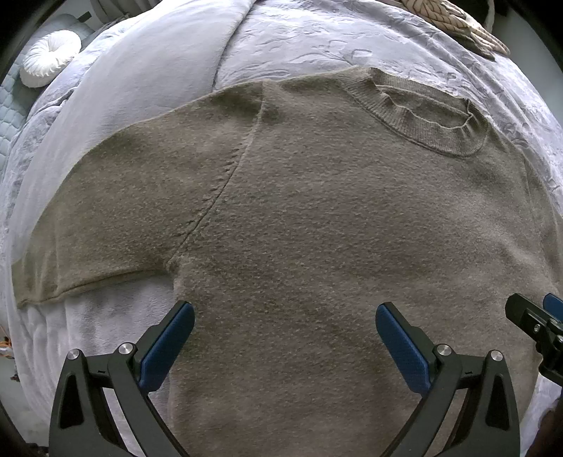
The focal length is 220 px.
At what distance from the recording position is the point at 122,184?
0.504ft

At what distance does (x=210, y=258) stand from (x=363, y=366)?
12.7 cm

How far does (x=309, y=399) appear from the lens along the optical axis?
0.116 metres

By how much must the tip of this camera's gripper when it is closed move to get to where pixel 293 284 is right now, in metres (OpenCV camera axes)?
(0.008, -0.005, 0.004)

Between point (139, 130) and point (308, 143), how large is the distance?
158 millimetres

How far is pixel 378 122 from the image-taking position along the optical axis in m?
0.146

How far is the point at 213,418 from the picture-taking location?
114 mm

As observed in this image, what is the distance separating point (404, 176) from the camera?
13.6 cm

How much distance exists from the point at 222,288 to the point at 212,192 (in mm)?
68

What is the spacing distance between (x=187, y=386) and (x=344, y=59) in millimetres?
340

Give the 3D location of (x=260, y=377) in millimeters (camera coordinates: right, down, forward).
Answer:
(-14, 95, 125)

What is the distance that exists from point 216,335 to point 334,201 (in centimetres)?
12.1

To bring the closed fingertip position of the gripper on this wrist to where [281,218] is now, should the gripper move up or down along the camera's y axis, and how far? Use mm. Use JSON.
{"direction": "up", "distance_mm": 48}

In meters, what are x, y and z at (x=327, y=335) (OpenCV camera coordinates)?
(0.029, 0.062, 0.126)

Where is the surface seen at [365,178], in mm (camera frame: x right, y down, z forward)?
(58, -41, 139)

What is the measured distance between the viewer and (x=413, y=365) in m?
0.062

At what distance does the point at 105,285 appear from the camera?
0.478ft

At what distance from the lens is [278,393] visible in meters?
0.120

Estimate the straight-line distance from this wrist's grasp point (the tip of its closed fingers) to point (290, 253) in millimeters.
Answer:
27

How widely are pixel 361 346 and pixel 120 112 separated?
33.6 cm

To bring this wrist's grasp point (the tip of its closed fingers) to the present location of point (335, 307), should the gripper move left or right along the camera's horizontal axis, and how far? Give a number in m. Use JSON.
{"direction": "right", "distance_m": 0.034}

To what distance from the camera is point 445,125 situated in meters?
0.140
